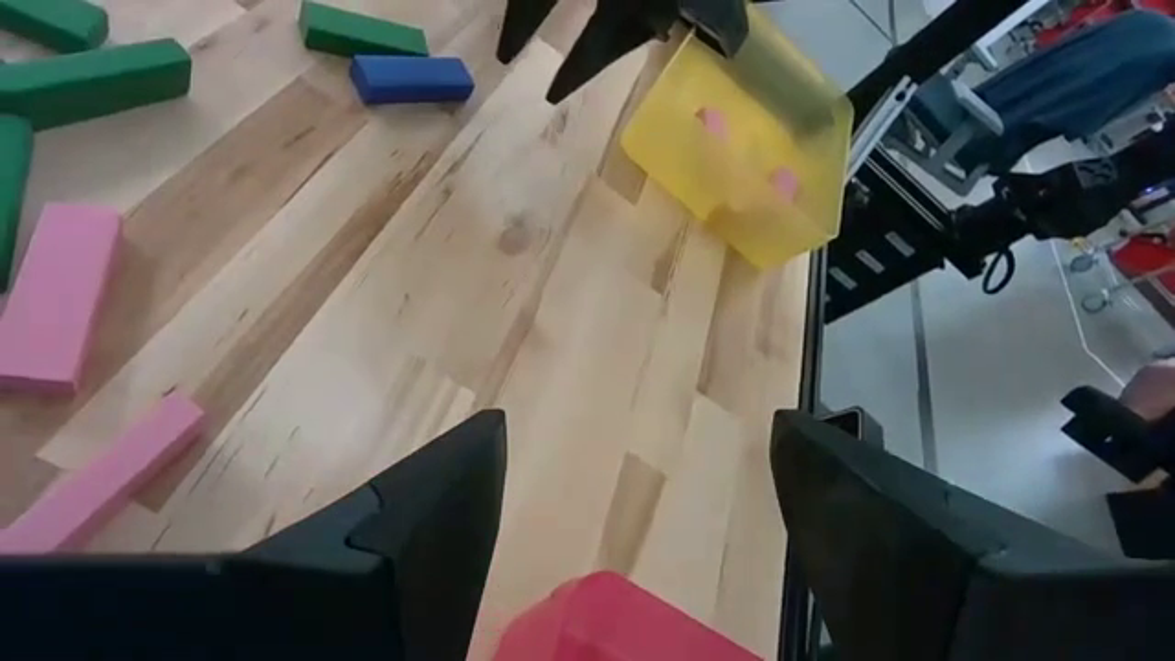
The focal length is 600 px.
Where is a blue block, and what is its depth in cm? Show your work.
Pixel: (393, 79)
Endpoints: (353, 79), (472, 79)
Size in pixels = 472 - 353 = 119 px
Real size: about 7.5 cm
Distance = focal length * real size / size in pixels = 600 * 7.5 / 119 = 37.8 cm
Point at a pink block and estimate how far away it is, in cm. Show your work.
Pixel: (79, 504)
Endpoints: (86, 465), (122, 506)
Size in pixels = sqrt((122 - 86)^2 + (506 - 465)^2) = 55 px
Real size: about 1.8 cm
Distance = focal length * real size / size in pixels = 600 * 1.8 / 55 = 19.6 cm
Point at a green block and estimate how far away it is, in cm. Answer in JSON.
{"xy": [63, 90], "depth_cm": 24.8}
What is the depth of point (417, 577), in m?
0.07
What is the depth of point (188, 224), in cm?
27.0
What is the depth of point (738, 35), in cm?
31.4
